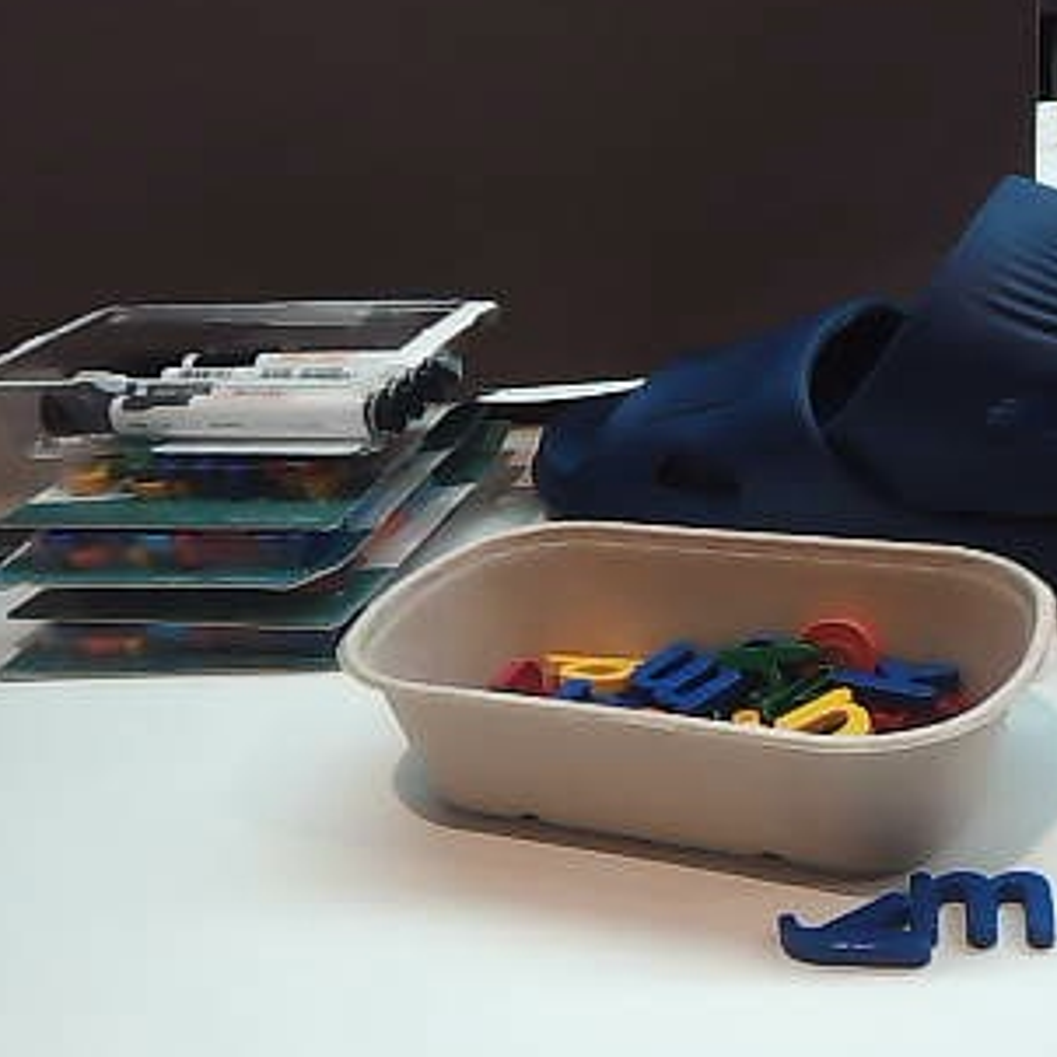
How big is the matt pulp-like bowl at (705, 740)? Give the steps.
True size ~ 17.3 cm
Edges: (342, 663), (1001, 722)
Apparent size = sqrt((1001 - 342)**2 + (722 - 663)**2) = 662 px
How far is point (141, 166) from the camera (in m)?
0.675
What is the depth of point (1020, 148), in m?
0.648
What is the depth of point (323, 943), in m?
0.399
